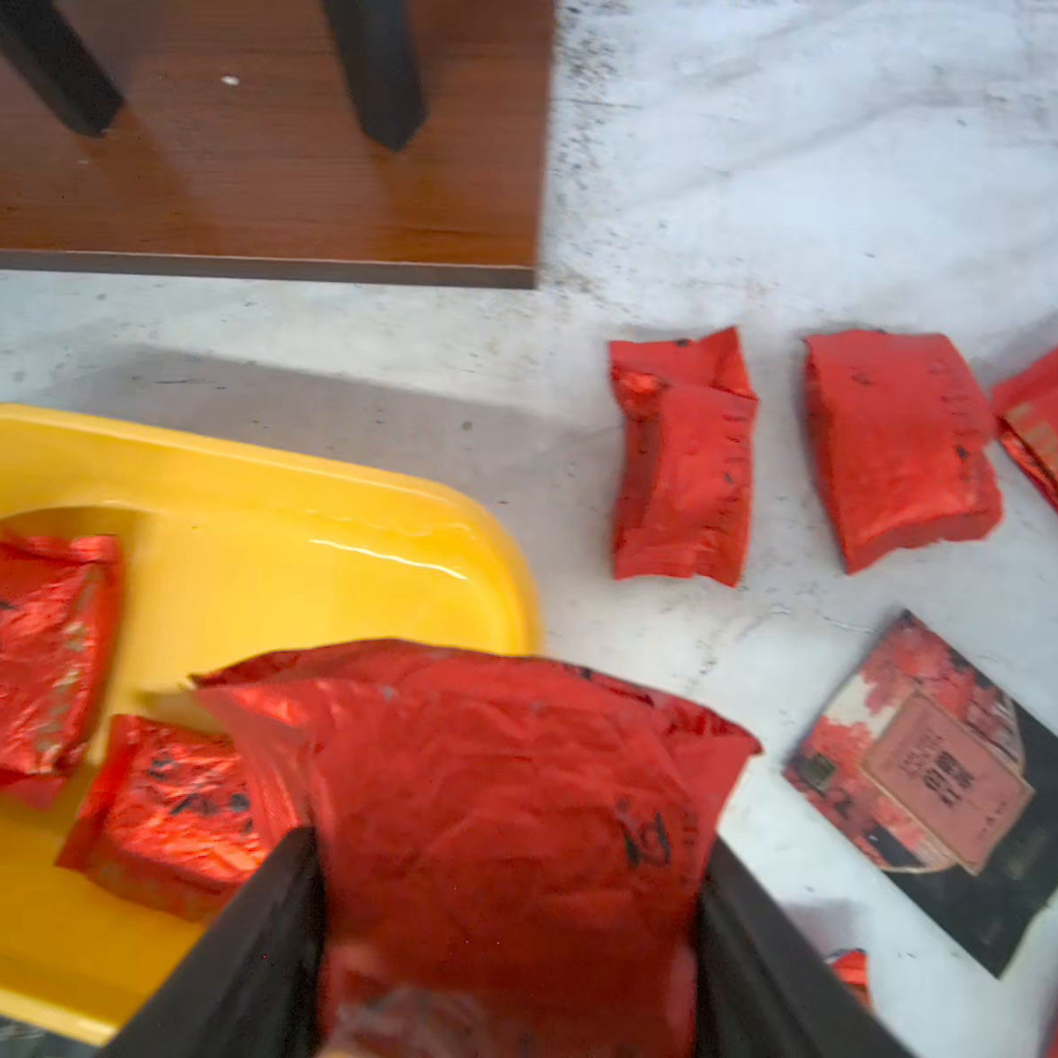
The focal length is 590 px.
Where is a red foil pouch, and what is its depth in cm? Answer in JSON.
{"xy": [899, 413], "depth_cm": 22.8}
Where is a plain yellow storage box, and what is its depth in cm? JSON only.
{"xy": [282, 548], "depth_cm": 25.6}
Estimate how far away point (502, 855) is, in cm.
7.4
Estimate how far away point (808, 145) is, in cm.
29.0
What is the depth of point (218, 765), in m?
0.217
